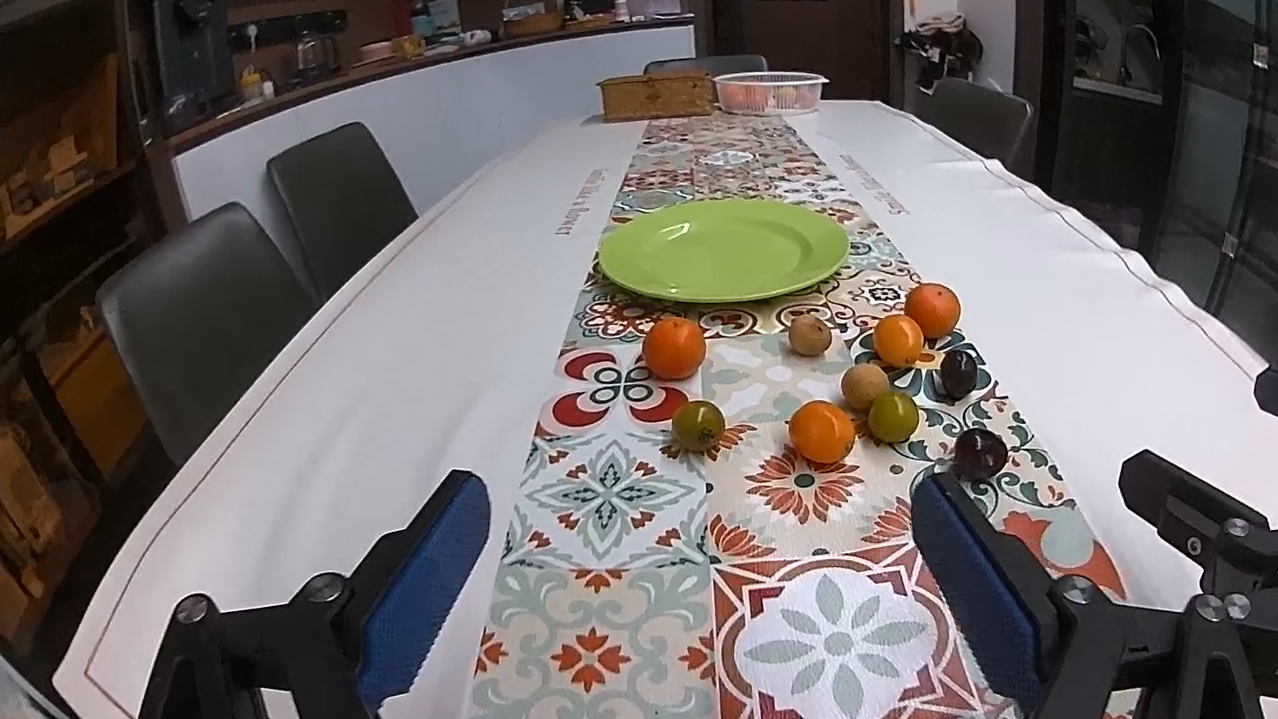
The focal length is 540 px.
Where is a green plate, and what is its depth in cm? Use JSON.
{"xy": [713, 248], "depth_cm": 50.6}
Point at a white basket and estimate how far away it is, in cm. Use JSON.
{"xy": [748, 93], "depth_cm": 112.5}
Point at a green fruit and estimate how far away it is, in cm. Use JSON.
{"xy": [698, 424], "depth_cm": 27.7}
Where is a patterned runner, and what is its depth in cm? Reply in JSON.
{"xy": [728, 667], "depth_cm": 18.1}
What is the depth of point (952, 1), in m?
2.04
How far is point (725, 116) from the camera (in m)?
1.15
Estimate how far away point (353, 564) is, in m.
0.22
